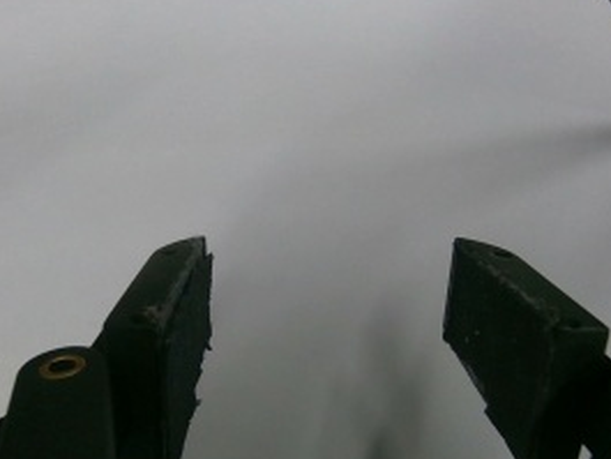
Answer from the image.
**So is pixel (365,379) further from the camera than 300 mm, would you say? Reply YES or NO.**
NO

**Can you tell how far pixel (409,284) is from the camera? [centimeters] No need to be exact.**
Roughly 17 cm

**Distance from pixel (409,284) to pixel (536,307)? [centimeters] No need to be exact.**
Roughly 10 cm

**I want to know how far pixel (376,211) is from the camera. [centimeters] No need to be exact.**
Roughly 20 cm

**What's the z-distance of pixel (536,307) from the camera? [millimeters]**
Roughly 78 mm

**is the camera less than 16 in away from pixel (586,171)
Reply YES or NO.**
YES

